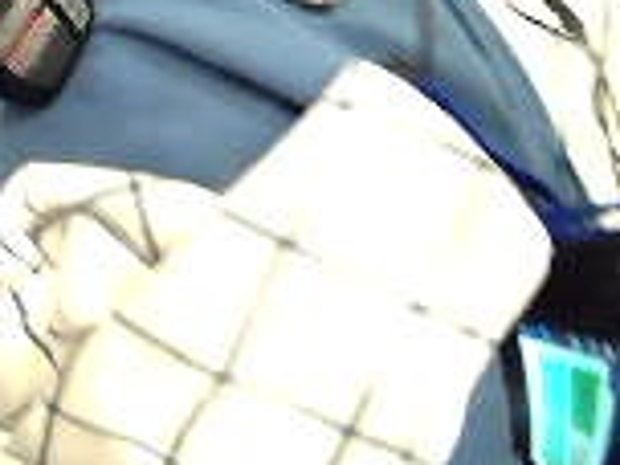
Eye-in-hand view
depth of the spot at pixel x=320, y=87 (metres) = 0.12
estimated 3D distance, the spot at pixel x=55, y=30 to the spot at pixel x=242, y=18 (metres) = 0.09
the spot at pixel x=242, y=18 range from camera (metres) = 0.13
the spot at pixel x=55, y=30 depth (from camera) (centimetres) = 9
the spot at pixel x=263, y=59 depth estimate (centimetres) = 12
